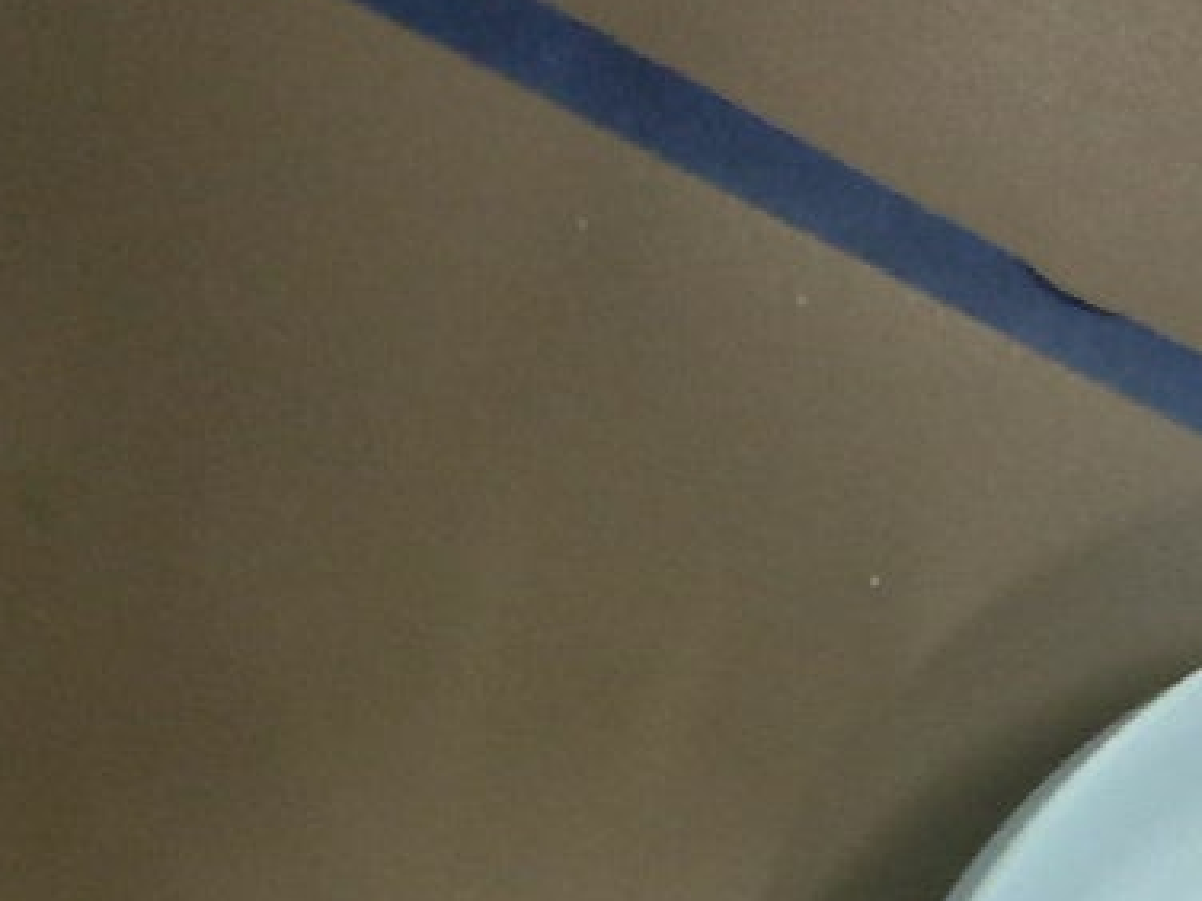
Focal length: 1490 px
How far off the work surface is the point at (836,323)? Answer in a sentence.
Its height is 0.0 centimeters.
